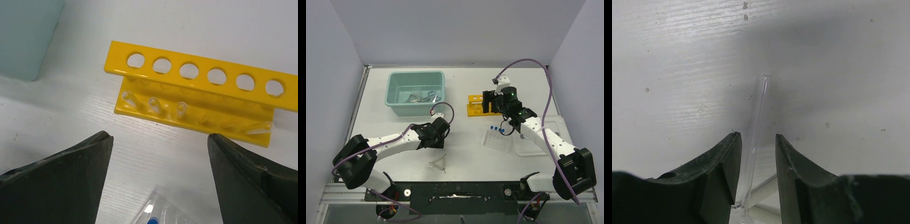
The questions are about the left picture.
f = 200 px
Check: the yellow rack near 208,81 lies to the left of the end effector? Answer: no
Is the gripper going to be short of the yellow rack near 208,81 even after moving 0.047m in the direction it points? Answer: yes
